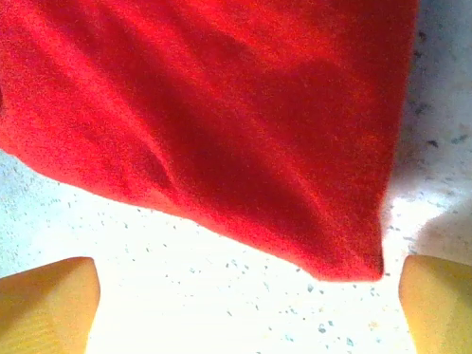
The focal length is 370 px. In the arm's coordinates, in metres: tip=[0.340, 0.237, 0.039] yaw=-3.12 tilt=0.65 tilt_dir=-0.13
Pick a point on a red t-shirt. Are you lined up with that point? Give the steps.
Red t-shirt: pixel (223, 67)
Going straight down, the gripper lands at: (285, 240)
Error right in the image ≈ -0.023 m
Error up in the image ≈ 0.047 m
Image right, in the arm's axes = (cos(yaw), sin(yaw)) = (cos(-3.12), sin(-3.12)) = (-1.000, -0.022)
Image up, in the arm's axes = (-sin(yaw), cos(yaw)) = (0.022, -1.000)
Move = error right * image right + error up * image up = -0.023 * (-1.000, -0.022) + 0.047 * (0.022, -1.000) = (0.024, -0.046) m
Goal = tip + move = (0.340, 0.237) + (0.024, -0.046) = (0.364, 0.191) m
Length of the move = sqrt(0.024^2 + (-0.046)^2) = 0.052 m
Lined up (within 0.02 m)? 0.052 >= 0.02, so no
